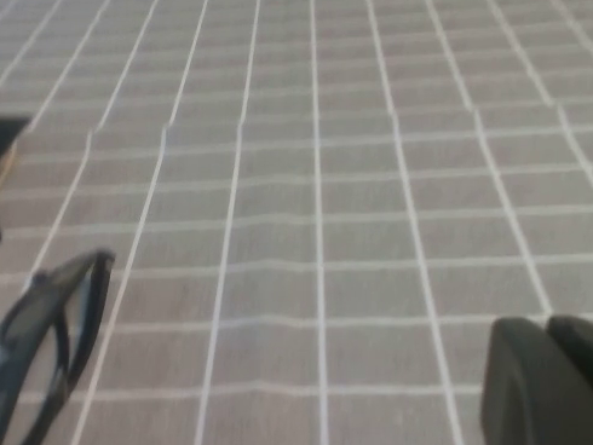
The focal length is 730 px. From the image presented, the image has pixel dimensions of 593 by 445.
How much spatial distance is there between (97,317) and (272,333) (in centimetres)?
8.2

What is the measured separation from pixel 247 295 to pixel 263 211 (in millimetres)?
70

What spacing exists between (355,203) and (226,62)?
21.6 cm

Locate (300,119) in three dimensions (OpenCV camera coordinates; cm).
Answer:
(0.3, -6.9, 48.6)

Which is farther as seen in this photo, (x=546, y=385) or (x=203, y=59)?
(x=203, y=59)

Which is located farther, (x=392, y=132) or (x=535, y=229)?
(x=392, y=132)

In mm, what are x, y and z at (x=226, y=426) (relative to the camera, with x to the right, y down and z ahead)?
(-27, 80, 282)

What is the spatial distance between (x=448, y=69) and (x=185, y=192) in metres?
0.231

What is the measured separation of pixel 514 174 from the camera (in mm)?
421

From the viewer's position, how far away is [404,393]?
0.966ft

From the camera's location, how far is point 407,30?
1.967 ft

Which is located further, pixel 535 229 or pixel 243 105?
pixel 243 105

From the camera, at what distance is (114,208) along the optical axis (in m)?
0.407

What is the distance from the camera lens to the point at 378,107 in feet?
1.628

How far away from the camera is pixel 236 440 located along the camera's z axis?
0.907 feet

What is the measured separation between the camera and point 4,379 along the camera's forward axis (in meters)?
0.268

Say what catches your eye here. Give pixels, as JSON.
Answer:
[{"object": "glasses", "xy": [13, 388]}]

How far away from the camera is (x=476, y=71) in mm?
532
